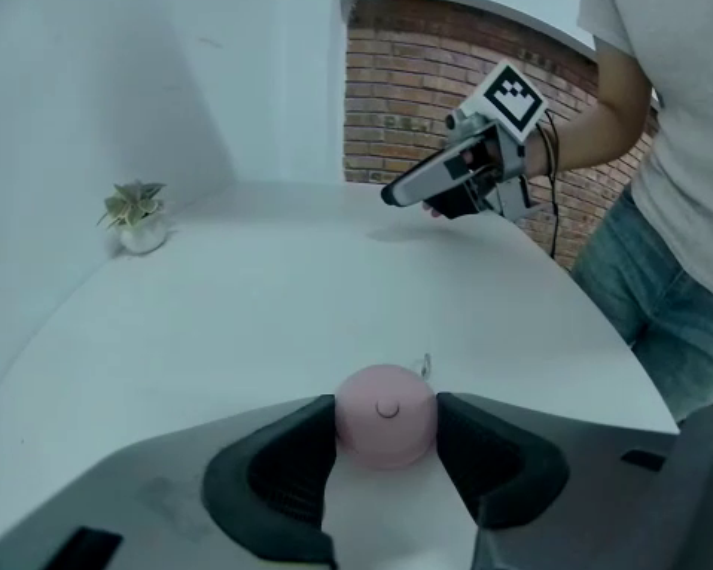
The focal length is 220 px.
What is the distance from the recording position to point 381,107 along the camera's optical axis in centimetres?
75.5

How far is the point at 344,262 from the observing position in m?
0.225

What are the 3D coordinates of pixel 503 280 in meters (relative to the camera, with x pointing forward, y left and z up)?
(0.214, -0.159, 0.005)

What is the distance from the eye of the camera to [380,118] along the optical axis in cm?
78.0

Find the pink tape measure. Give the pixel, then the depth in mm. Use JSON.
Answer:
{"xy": [387, 415], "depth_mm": 88}

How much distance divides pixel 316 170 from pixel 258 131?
0.852ft

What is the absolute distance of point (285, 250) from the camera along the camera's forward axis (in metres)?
0.240

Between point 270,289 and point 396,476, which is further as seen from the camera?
point 270,289

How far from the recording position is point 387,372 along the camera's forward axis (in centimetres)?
10.2

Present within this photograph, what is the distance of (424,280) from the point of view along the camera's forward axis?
0.207 metres

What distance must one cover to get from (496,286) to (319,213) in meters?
0.259

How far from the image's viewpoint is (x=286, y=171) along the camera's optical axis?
764 millimetres

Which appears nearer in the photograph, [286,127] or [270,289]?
[270,289]

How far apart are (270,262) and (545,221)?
4.332ft

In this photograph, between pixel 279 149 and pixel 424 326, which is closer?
pixel 424 326

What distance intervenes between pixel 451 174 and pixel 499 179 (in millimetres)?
52

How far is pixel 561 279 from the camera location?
0.225m

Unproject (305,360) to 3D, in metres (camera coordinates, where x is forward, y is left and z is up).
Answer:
(0.137, 0.032, -0.048)
